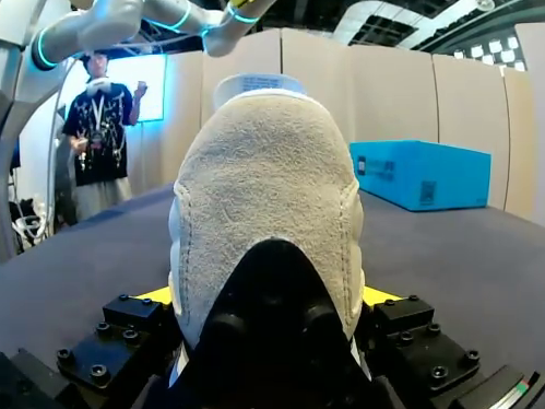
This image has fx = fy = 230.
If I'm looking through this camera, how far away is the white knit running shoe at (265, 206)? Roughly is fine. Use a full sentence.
Along the camera's viewing axis, the white knit running shoe at (265, 206) is 8 cm out.
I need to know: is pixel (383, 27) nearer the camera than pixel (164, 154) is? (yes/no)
No.
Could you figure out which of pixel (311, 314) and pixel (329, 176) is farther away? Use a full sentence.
As for pixel (311, 314) and pixel (329, 176), the farther away is pixel (329, 176).
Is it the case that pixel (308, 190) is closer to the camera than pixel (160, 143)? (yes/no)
Yes.
